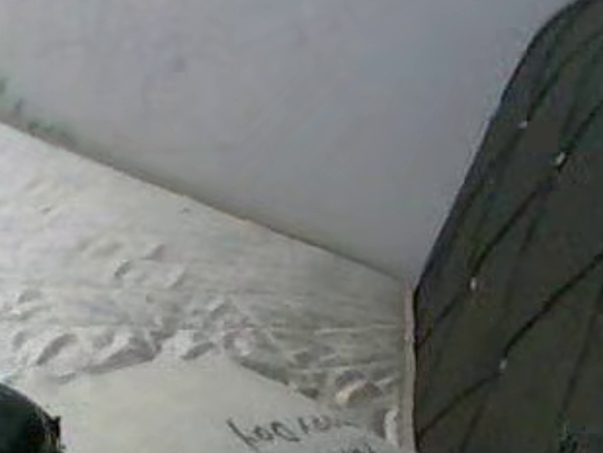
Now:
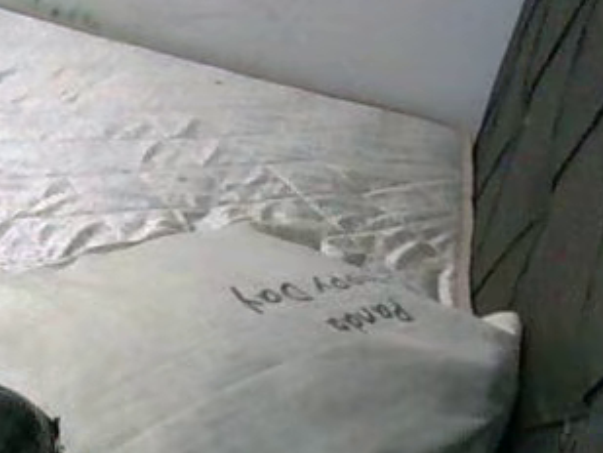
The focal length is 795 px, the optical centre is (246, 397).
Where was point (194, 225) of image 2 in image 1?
[160, 345]
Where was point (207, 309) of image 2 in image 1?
[209, 442]
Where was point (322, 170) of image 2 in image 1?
[278, 305]
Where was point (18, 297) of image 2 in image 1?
hidden
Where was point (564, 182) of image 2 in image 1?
[516, 352]
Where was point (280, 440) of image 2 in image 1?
out of view
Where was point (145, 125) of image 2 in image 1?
[116, 243]
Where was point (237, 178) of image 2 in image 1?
[201, 304]
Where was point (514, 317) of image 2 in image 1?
out of view
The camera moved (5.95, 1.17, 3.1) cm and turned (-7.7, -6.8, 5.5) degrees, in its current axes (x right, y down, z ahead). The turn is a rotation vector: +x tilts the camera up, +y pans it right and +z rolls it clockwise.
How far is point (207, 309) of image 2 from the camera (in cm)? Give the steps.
Match in image 1: (209, 442)
Lens distortion: small
Without the rotation = (209, 442) rotated by (7.7, 6.8, -5.5) degrees = (303, 334)
Shift in x = 303 - 207 = 96 px
Pixels from centre = 303 - 246 = 57 px
Depth = (focal length · move right - pixels from centre · move ahead) / shift = (795 · 5.95 - 57 · 3.1) / 96 = (4730.25 - 176.7) / 96 = 4553.55 / 96 = 47.4 cm
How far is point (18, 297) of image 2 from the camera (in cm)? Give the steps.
Match in image 1: hidden, so can't triangulate
Depth ≈ 47.5 cm
